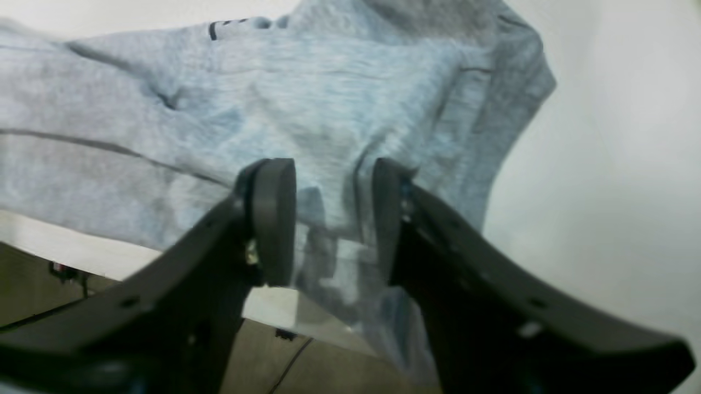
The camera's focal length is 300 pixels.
**the T-shirt at (274,109) or pixel (57,65) nearer to camera
Use a full sentence.**
Weighing the T-shirt at (274,109) against pixel (57,65) for camera distance, the nearer is the T-shirt at (274,109).

**Pixel (50,177) is less than 19 inches from camera, true? Write 1 for yes and 0 for no.**
1

**How far away does pixel (501,90) sit from the point where this was shot? Give it in inches. Use a full sentence.**
Pixel (501,90) sits 6.0 inches from the camera.

**Tell me the distance from the camera to pixel (514,67). Give it in inches. Use a full sentence.**
The distance between the lens and pixel (514,67) is 6.0 inches.

**Determine the distance from pixel (514,67) to the T-shirt at (274,109). Give it in inches. Use a full sentence.**
Pixel (514,67) and the T-shirt at (274,109) sit about 5.0 inches from each other.

**distance from camera to pixel (356,20)? Give it in inches. Use a full sentence.**
Pixel (356,20) is at a depth of 6.4 inches.

**What is the distance between the camera and pixel (245,50)? Give it in inches. Use a full sentence.**
Looking through the camera, pixel (245,50) is about 6.8 inches away.

**Guess how far pixel (601,104) is from the lens. Give it in inches. Use a full sentence.**
From the viewpoint of this photo, pixel (601,104) is 6.3 inches away.

